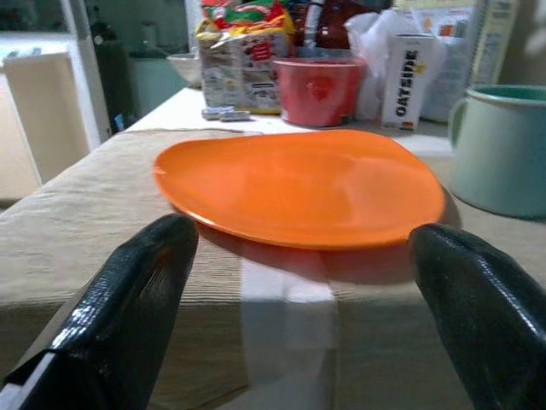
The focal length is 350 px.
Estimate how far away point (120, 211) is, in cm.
25.2
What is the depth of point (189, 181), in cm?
28.2
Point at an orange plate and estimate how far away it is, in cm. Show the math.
Position in the image: (325, 190)
Opposite edges: (170, 201), (437, 182)
Size in pixels = sqrt((437 - 170)^2 + (201 - 182)^2) = 268 px
Physical size ≈ 20.1 cm
Distance = focal length * physical size / size in pixels = 350 * 20.1 / 268 = 26.3 cm
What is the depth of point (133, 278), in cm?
6.7
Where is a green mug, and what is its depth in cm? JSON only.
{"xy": [497, 124], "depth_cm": 23.3}
